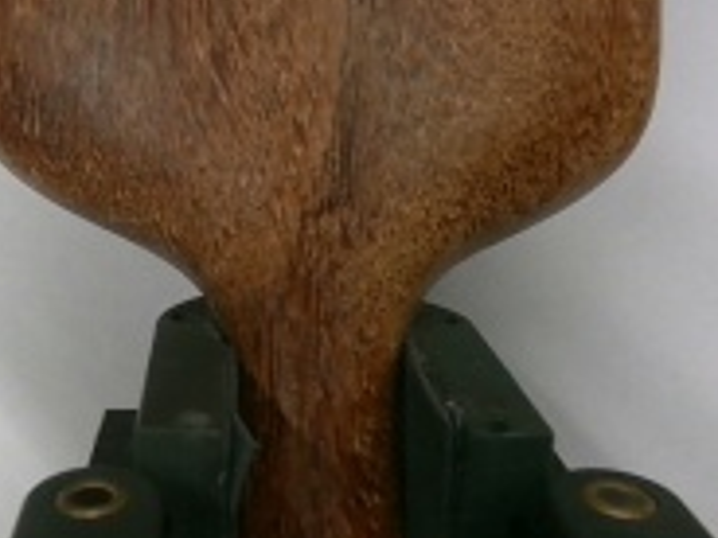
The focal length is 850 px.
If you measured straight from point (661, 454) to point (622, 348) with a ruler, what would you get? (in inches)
Looks like 0.7 in.

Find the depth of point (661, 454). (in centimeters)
Point (661, 454) sits about 13.8 cm away.

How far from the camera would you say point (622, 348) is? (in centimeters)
Depth: 14.3 cm.

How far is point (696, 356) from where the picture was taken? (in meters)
Approximately 0.144 m.

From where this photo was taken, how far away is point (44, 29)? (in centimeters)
Approximately 7.4 cm.

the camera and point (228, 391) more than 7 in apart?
no

